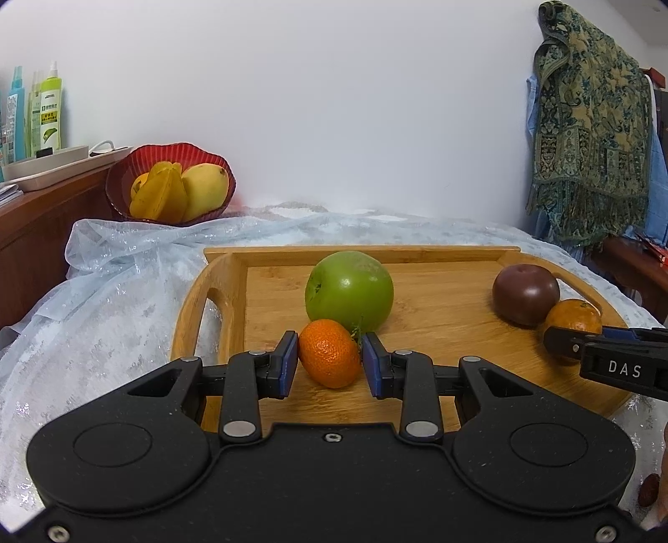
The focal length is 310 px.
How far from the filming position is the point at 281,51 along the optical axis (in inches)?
19.78

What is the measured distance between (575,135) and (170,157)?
875 mm

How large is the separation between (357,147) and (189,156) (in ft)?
1.09

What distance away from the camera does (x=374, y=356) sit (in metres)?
0.12

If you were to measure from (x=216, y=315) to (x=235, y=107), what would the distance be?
0.48 m

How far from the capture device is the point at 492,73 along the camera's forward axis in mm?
565

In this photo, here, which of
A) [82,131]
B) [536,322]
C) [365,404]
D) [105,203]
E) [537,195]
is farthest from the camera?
[537,195]

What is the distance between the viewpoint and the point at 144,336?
20.3 cm

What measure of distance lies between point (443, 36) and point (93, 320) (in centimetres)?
77.4

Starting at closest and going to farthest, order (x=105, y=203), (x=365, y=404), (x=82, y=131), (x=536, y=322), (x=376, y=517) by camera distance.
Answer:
1. (x=376, y=517)
2. (x=365, y=404)
3. (x=536, y=322)
4. (x=105, y=203)
5. (x=82, y=131)

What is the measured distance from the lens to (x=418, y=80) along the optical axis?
56.2cm

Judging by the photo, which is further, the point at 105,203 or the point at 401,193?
the point at 401,193

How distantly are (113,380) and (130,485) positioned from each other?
0.17 meters

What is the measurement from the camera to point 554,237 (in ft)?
1.88

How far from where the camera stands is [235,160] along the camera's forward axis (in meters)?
0.59

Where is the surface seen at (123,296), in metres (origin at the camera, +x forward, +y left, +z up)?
(0.245, 0.198, -0.032)

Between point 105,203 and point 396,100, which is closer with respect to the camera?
point 105,203

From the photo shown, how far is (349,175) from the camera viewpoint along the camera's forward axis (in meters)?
0.64

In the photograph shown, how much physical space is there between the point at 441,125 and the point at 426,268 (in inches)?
17.49

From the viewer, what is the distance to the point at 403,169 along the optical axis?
2.122 ft

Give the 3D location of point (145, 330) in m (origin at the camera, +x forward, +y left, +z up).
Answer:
(0.209, 0.147, -0.053)

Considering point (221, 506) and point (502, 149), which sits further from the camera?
point (502, 149)

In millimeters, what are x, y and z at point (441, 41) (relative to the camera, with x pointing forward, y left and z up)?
(524, -236, 483)
